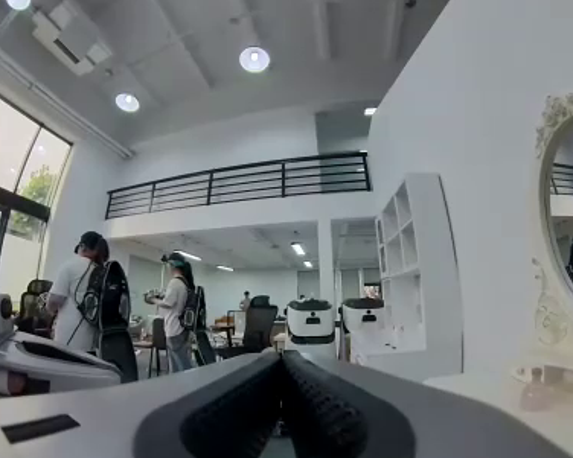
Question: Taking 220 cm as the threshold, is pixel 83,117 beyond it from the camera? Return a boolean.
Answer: True

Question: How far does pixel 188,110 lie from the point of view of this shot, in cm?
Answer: Pixel 188,110 appears at a camera distance of 480.2 cm.

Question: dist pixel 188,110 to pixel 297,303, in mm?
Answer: The vector from pixel 188,110 to pixel 297,303 has a length of 4895 mm.

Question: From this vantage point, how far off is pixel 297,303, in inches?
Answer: Pixel 297,303 has a depth from the camera of 100.9 in.

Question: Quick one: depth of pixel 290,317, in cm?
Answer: The estimated depth of pixel 290,317 from the camera is 251.0 cm.

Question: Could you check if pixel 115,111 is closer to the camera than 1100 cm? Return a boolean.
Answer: True

